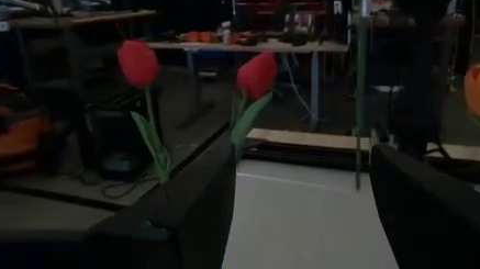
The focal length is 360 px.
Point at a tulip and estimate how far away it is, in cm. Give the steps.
Pixel: (138, 64)
Opposite edges: (127, 41), (149, 85)
Size in the image = √((149 - 127)² + (85 - 41)²) = 49 px
True size ≈ 4.9 cm
Depth = focal length · true size / size in the image = 360 · 4.9 / 49 = 36.0 cm
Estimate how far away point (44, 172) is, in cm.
260.4
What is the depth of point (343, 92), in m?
4.13
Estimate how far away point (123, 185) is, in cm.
240.9
